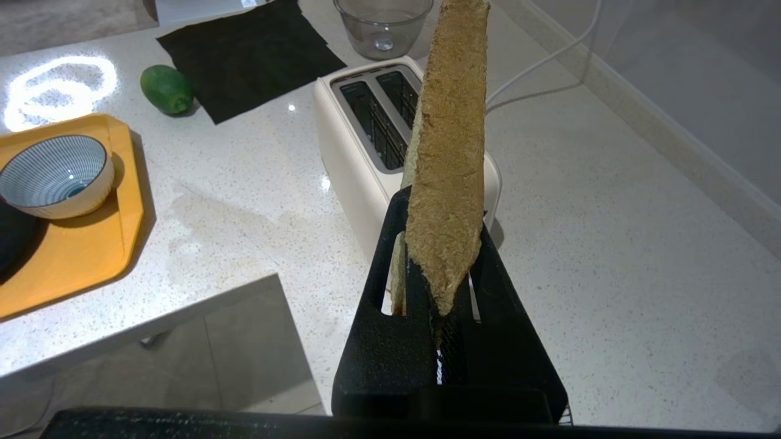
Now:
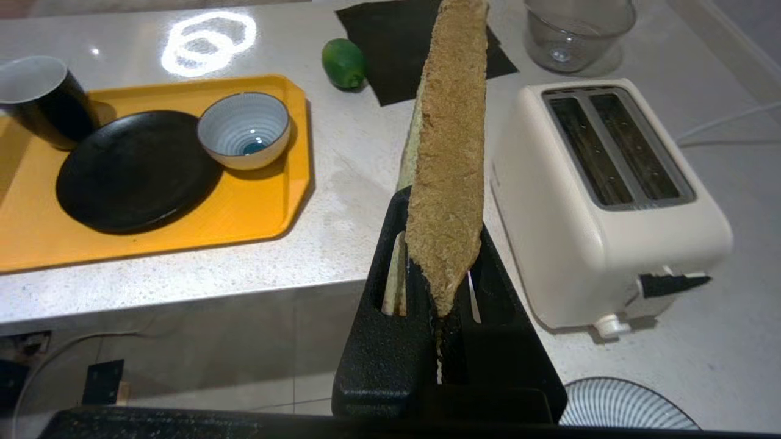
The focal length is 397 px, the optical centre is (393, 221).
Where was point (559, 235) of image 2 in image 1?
[365, 206]
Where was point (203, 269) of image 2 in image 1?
[37, 331]
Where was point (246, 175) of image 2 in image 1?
[77, 222]
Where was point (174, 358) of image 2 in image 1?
out of view
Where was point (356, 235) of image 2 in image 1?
[204, 255]
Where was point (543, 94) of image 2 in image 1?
[334, 83]
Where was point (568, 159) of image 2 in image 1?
[356, 136]
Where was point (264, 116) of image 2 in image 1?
[83, 158]
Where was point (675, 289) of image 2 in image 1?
hidden
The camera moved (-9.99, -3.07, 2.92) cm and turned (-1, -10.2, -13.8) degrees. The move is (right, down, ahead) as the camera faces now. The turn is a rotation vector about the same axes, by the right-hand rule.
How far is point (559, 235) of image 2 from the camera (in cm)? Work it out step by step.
Same point in image 1: (365, 206)
Lens distortion: small
Corrected for the turn = (365, 206) rotated by (1, 10.2, 13.8) degrees = (440, 201)
Shift in x = 440 − 559 = -119 px
Pixels from centre = 440 − 393 = 47 px
Depth = (focal length × move right − pixels from centre × move ahead) ÷ shift = (397 × (-9.99) − 47 × 2.92) ÷ (-119) = (-3966.03 − 137.24) ÷ (-119) = -4103.27 ÷ (-119) = 34.5 cm
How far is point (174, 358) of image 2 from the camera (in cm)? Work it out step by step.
Same point in image 1: out of view, so can't triangulate
Depth ≈ 120.8 cm
